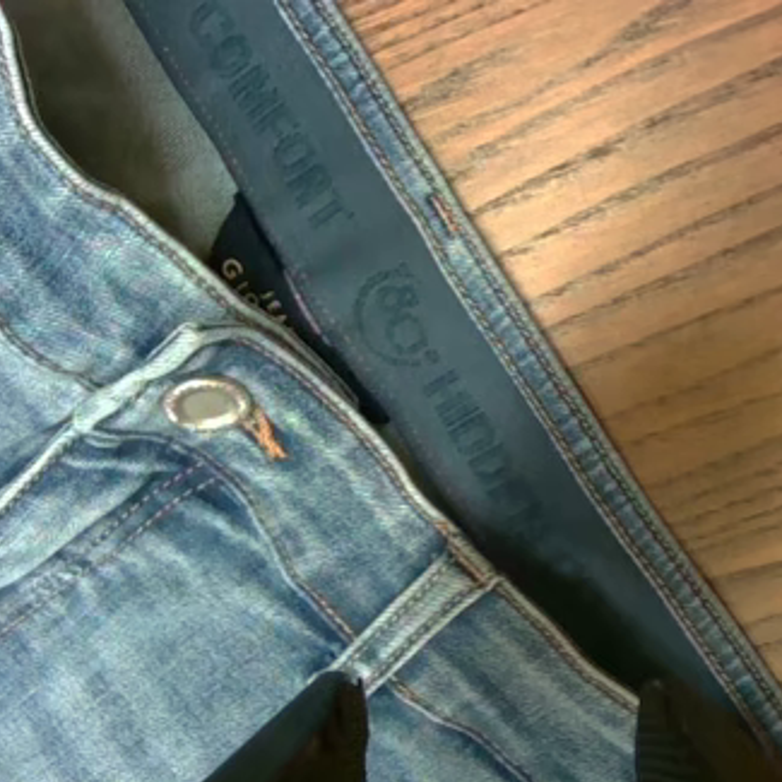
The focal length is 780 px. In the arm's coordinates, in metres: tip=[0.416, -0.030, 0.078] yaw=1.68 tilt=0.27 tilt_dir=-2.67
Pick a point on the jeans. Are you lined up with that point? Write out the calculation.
Jeans: at (68, 561)
Where the gripper would land: (536, 518)
Error right in the picture ~ -0.110 m
Error up in the picture ~ -0.011 m
Picture right, in the arm's axes = (cos(yaw), sin(yaw)) = (cos(1.68), sin(1.68)) = (-0.109, 0.994)
Picture up, in the arm's axes = (-sin(yaw), cos(yaw)) = (-0.994, -0.109)
Move = error right * picture right + error up * picture up = -0.110 * (-0.109, 0.994) + (-0.011) * (-0.994, -0.109) = (0.023, -0.108) m
Goal = tip + move = (0.416, -0.030) + (0.023, -0.108) = (0.439, -0.138) m
Distance to move = sqrt(0.023**2 + (-0.108)**2) = 0.110 m
Lined up (within 0.02 m)? 0.110 >= 0.02, so no
